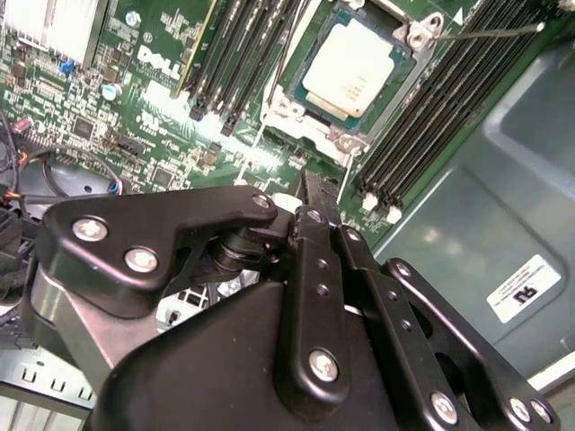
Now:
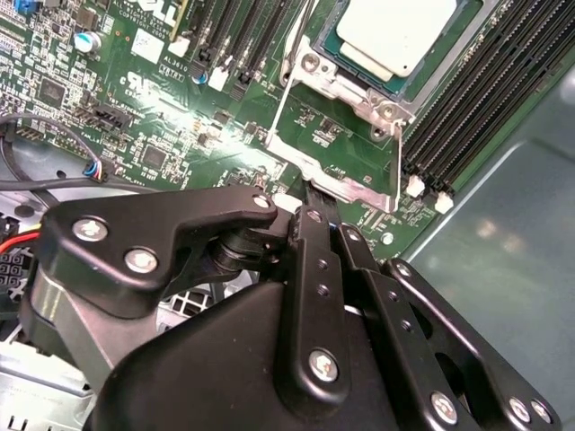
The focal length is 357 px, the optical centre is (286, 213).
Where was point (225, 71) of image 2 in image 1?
[217, 114]
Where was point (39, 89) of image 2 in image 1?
[73, 125]
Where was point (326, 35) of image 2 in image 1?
[295, 86]
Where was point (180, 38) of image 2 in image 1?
[182, 92]
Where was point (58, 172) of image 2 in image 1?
[86, 187]
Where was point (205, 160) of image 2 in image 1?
[203, 179]
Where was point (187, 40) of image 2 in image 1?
[188, 93]
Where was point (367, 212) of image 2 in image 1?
hidden
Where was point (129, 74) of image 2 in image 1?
[143, 114]
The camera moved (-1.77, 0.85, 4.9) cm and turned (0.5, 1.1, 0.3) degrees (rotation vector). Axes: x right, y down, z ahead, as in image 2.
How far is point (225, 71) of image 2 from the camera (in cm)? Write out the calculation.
In image 1: (217, 114)
Lens distortion: small
With the camera's turn undone = (217, 114) rotated by (-0.5, -1.1, -0.3) degrees = (210, 117)
Disparity in y = 117 - 71 = 46 px
Pixels from centre = 117 - 213 = -96 px
Depth = (focal length * move down - pixels from centre * move ahead) / disparity = (357 * 0.85 - (-96) * 4.9) / 46 = (303.45 - (-470.4)) / 46 = 773.85 / 46 = 16.8 cm
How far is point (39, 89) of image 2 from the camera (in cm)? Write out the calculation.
In image 1: (73, 125)
Lens distortion: small
With the camera's turn undone = (73, 125) rotated by (-0.5, -1.1, -0.3) degrees = (64, 128)
Disparity in y = 128 - 89 = 39 px
Pixels from centre = 128 - 213 = -85 px
Depth = (focal length * move down - pixels from centre * move ahead) / disparity = (357 * 0.85 - (-85) * 4.9) / 39 = (303.45 - (-416.5)) / 39 = 719.95 / 39 = 18.5 cm
